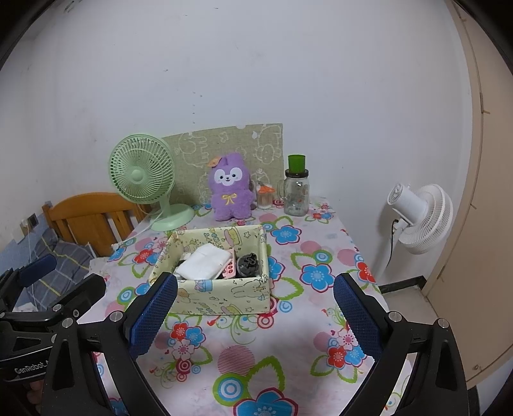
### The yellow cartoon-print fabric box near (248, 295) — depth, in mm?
About 289 mm from the camera.

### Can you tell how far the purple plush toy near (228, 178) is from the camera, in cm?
Estimated at 61.2 cm.

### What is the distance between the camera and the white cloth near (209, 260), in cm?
It's 33.9 cm away.

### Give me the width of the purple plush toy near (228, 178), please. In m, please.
I'd estimate 0.125 m.

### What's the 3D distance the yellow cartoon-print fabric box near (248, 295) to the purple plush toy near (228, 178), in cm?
Somewhere around 41.3 cm.

